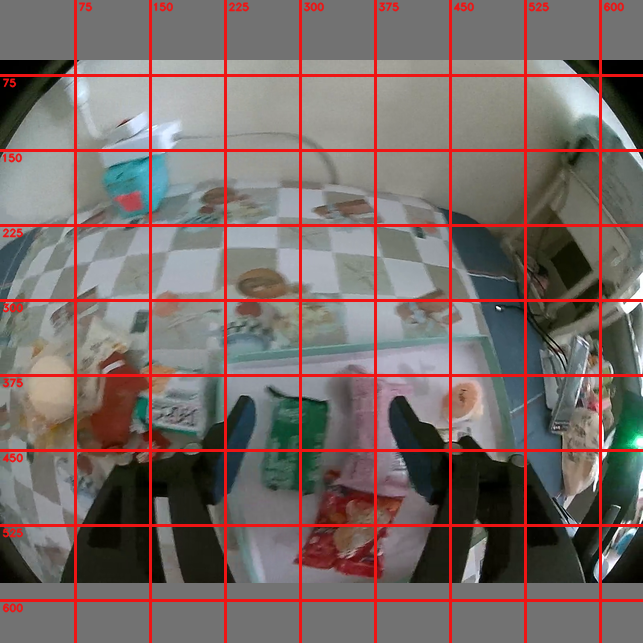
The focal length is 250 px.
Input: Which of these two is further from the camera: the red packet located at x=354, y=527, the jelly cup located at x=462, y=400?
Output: jelly cup
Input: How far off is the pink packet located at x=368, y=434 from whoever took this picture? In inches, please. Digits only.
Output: 6.7
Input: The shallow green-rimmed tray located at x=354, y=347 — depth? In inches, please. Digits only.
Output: 8.2
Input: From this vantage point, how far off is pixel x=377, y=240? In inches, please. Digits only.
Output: 12.1
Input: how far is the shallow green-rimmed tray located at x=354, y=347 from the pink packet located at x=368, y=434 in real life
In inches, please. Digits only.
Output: 2.9
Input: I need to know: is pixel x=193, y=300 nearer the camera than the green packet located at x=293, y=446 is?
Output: No
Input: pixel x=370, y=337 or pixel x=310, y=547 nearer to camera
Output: pixel x=310, y=547
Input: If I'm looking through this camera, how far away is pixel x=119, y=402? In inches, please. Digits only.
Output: 5.3
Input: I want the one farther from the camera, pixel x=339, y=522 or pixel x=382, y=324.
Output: pixel x=382, y=324
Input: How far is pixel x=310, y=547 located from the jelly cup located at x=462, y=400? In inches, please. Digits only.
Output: 7.4
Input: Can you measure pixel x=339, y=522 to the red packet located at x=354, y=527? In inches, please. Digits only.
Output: 0.5
